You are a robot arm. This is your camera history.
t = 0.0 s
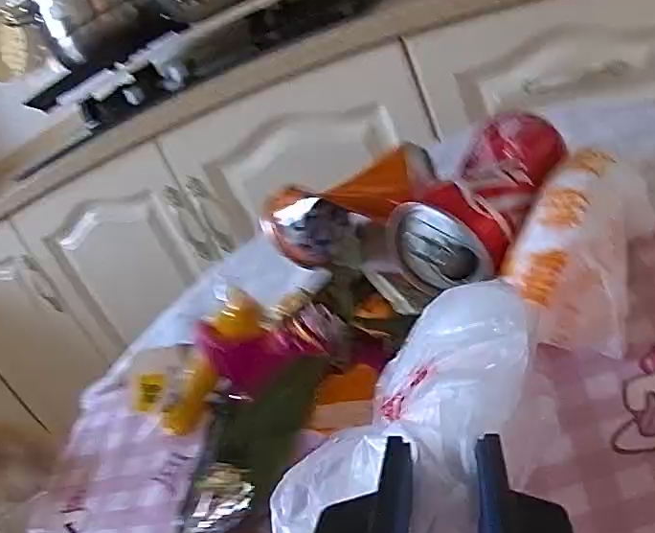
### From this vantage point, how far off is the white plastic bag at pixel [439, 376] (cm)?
12.9 cm

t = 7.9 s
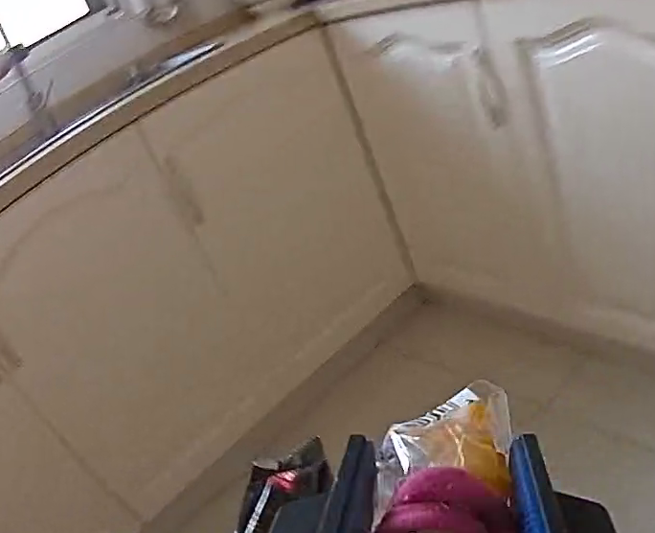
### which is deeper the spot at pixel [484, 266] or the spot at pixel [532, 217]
the spot at pixel [484, 266]

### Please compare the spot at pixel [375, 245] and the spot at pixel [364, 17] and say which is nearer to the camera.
the spot at pixel [364, 17]

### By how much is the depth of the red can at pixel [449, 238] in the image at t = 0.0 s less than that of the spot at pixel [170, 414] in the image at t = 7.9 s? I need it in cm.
86.9 cm

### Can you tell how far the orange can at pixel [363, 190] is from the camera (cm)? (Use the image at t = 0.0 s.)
32.7 cm

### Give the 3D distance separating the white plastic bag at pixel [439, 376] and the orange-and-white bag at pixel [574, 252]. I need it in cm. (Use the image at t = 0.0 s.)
11.8 cm

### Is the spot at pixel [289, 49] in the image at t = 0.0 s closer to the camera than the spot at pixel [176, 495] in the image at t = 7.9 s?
yep

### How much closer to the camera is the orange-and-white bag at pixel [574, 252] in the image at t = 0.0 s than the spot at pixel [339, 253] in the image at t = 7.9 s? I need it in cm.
109.4 cm

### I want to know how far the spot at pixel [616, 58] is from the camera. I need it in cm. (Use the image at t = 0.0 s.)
67.8 cm

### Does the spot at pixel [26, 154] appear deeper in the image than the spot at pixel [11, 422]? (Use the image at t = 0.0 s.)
yep

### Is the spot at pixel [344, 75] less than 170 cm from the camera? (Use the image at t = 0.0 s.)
yep

